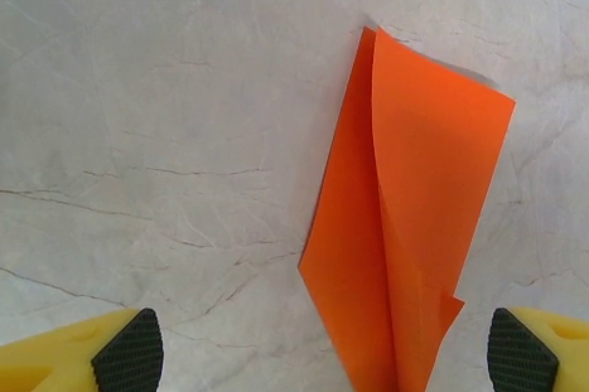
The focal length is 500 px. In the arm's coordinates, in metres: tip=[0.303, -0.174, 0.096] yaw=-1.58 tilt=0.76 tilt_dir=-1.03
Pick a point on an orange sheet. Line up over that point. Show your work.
Orange sheet: at (420, 132)
Where the gripper would land: (163, 243)
Offset right in the picture ≈ 0.115 m
Offset up in the picture ≈ 0.029 m
Picture right, in the arm's axes = (cos(yaw), sin(yaw)) = (cos(-1.58), sin(-1.58)) = (-0.009, -1.000)
Picture up, in the arm's axes = (-sin(yaw), cos(yaw)) = (1.000, -0.009)
Move = offset right × picture right + offset up × picture up = 0.115 × (-0.009, -1.000) + 0.029 × (1.000, -0.009) = (0.028, -0.115) m
Goal = tip + move = (0.303, -0.174) + (0.028, -0.115) = (0.331, -0.289) m
Distance to move = √(0.028² + (-0.115)²) = 0.118 m
Lined up before the move (within 0.02 m)? 0.118 ≥ 0.02, so no
